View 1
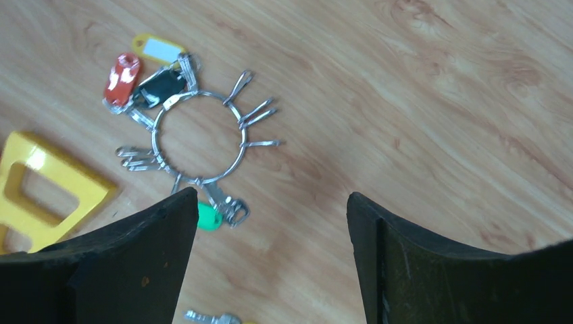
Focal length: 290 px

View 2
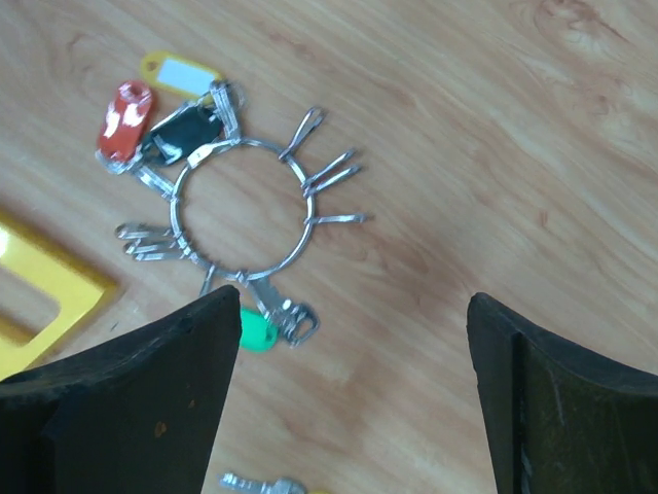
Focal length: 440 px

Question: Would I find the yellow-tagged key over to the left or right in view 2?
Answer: left

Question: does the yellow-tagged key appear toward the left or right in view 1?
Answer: left

